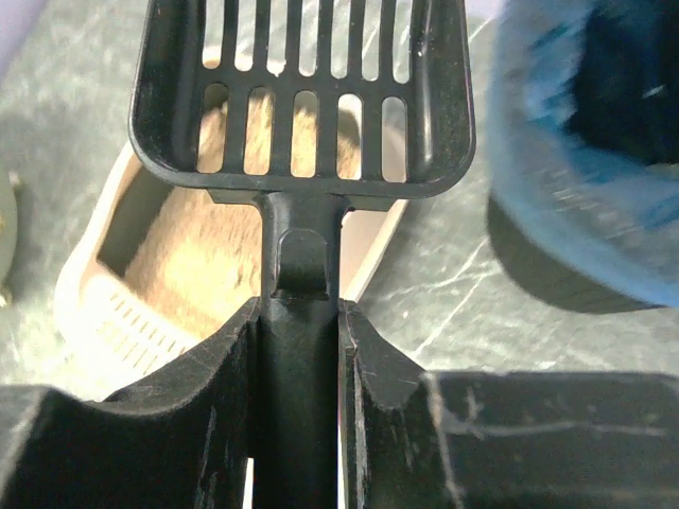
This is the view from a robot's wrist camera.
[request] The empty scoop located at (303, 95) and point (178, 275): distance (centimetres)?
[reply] 39.0 cm
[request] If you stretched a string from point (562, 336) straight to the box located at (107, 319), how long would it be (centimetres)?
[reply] 43.8 cm
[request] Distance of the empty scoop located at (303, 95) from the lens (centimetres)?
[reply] 16.3 cm
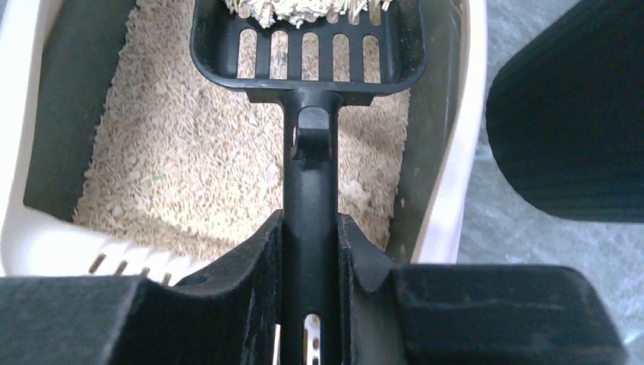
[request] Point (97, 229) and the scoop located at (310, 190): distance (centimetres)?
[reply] 18.4 cm
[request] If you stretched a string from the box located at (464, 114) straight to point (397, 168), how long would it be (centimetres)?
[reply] 9.8 cm
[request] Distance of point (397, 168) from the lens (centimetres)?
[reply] 27.5 cm
